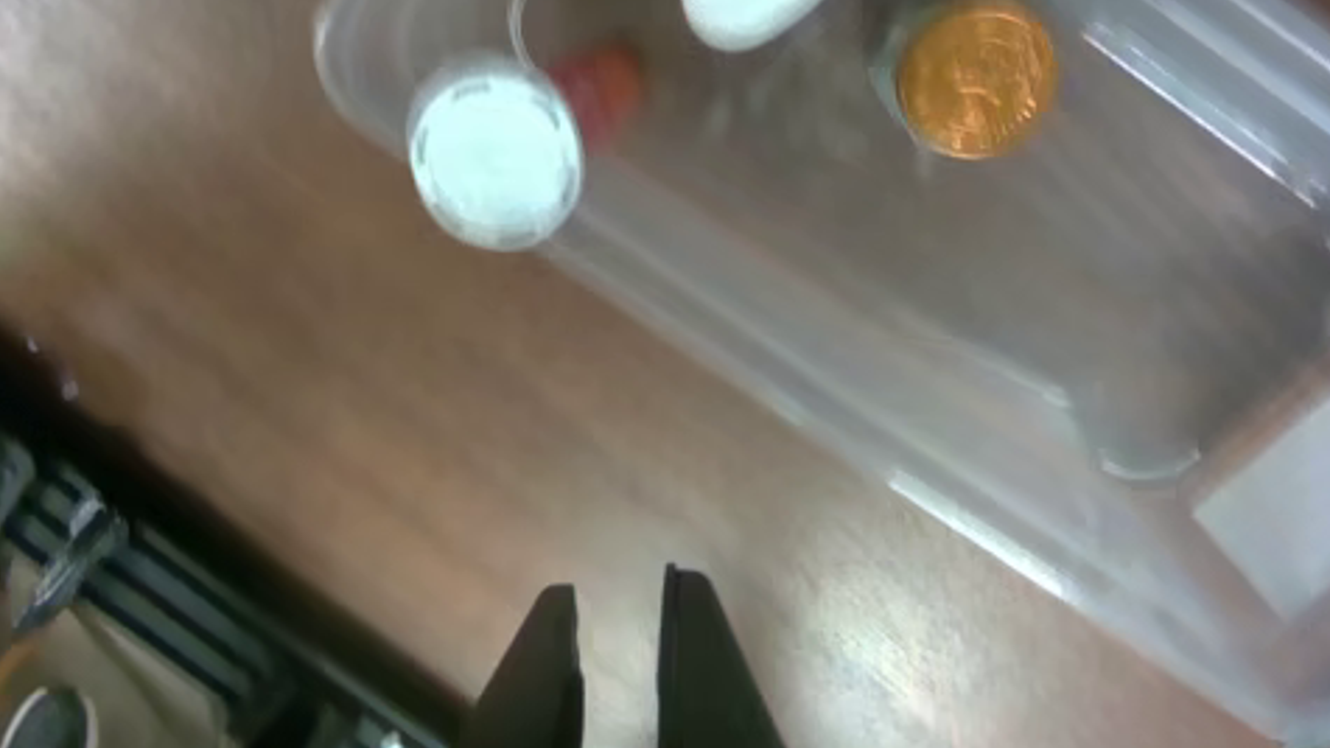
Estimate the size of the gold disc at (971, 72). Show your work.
Actual size ≈ 3.8 cm
Opposite edges: (925, 26), (1026, 127)
Apparent size = √((1026 − 925)² + (127 − 26)²) = 143 px
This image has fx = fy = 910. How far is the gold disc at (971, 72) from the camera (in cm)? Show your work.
Depth = focal length × actual size ÷ apparent size = 910 × 3.8 ÷ 143 = 24.2 cm
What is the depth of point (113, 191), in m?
0.346
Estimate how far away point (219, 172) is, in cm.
33.6
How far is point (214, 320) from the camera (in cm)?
35.7
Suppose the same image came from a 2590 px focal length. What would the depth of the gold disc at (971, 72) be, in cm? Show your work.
Depth = focal length × actual size ÷ apparent size = 2590 × 3.8 ÷ 143 = 68.8 cm
